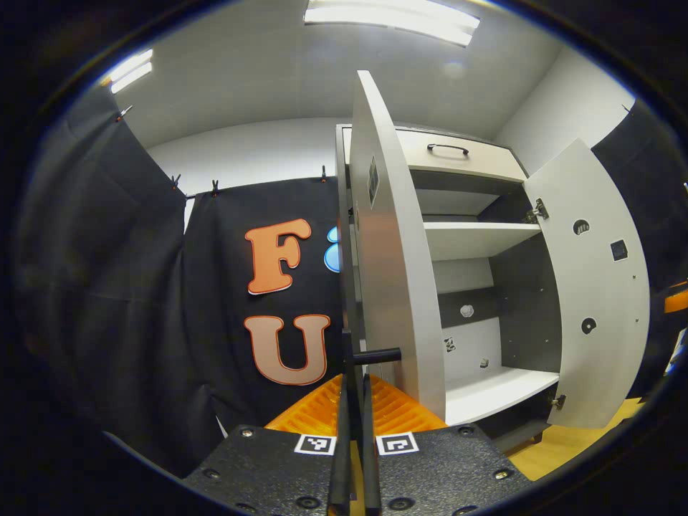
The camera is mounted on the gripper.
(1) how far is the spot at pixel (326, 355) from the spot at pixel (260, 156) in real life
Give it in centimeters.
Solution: 153.1 cm
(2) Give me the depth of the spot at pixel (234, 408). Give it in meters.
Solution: 0.646 m
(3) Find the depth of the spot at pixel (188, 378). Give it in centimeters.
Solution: 60.4 cm
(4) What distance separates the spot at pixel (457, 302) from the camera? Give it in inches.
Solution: 24.6 in
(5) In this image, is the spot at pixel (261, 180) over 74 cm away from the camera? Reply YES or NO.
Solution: YES
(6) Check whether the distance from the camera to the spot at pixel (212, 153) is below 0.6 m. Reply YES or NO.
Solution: NO
